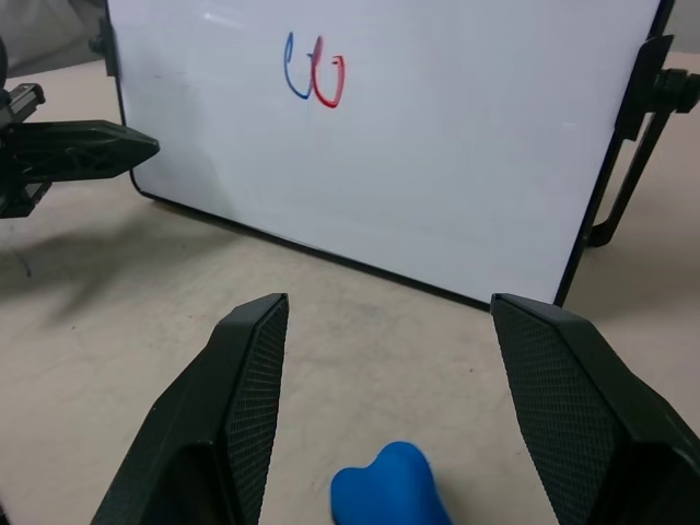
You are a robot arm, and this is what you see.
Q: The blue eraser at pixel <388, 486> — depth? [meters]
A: 0.139 m from the camera.
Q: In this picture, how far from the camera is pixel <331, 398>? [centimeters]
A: Looks like 18.9 cm.
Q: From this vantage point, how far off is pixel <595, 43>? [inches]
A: It's about 6.1 in away.
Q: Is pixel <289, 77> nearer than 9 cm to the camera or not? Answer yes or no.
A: no
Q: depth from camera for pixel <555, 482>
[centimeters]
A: Pixel <555, 482> sits about 7.3 cm away.
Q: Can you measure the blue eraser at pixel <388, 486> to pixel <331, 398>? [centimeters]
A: Estimated: 5.5 cm.
